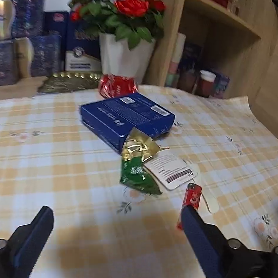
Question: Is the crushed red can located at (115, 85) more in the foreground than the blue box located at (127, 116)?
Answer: nope

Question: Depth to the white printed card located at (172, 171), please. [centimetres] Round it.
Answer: 27 centimetres

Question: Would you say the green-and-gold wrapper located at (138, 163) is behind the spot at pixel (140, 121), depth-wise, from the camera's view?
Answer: nope

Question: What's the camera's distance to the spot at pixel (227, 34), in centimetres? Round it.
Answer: 71 centimetres

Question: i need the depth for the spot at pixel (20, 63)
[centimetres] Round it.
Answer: 53 centimetres

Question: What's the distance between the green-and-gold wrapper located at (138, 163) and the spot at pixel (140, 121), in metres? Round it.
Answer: 0.09 metres

